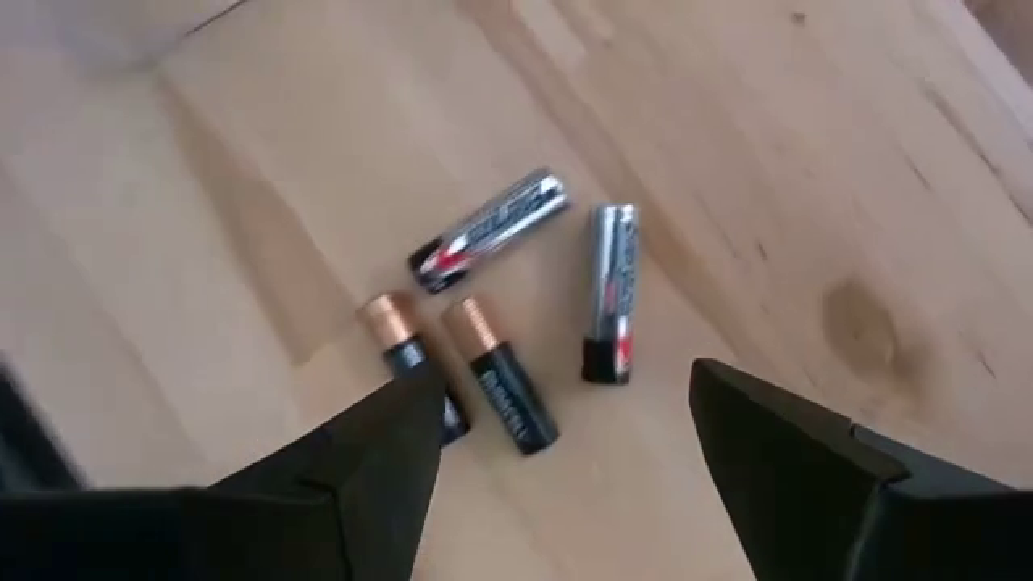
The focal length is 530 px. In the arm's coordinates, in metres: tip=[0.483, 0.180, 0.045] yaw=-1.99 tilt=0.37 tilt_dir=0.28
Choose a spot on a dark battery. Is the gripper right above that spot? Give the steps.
Dark battery: at (501, 373)
Spot straight below the gripper: (598, 346)
Error right in the picture ≈ -0.028 m
Error up in the picture ≈ -0.009 m
Picture right, in the arm's axes = (cos(yaw), sin(yaw)) = (cos(-1.99), sin(-1.99)) = (-0.407, -0.913)
Picture up, in the arm's axes = (-sin(yaw), cos(yaw)) = (0.913, -0.407)
Move = error right * picture right + error up * picture up = -0.028 * (-0.407, -0.913) + (-0.009) * (0.913, -0.407) = (0.003, 0.029) m
New position = tip + move = (0.483, 0.180) + (0.003, 0.029) = (0.486, 0.209) m
Length of the move = sqrt(0.003^2 + 0.029^2) = 0.029 m
Lined up (within 0.02 m)? 0.029 >= 0.02, so no
